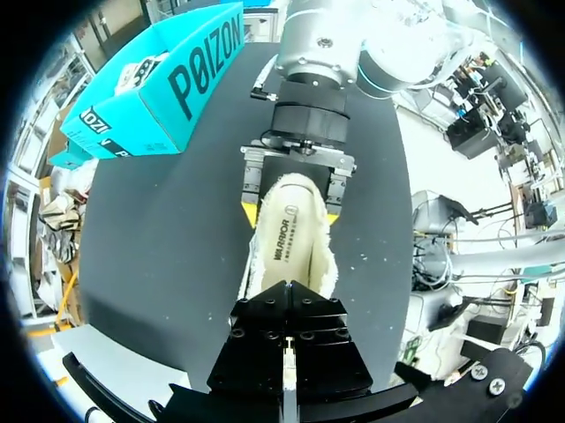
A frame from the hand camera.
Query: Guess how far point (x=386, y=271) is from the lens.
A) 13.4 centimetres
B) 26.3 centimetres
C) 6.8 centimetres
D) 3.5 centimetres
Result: B)
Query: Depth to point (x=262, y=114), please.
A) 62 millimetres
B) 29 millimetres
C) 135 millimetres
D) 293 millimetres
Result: D)
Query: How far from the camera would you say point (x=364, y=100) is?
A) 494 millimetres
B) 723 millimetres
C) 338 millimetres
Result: C)
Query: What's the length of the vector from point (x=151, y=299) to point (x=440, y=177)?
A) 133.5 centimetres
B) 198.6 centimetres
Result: B)
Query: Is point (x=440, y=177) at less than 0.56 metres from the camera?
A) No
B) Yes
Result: A)
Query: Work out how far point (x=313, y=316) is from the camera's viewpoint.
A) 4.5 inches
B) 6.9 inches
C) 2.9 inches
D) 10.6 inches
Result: C)
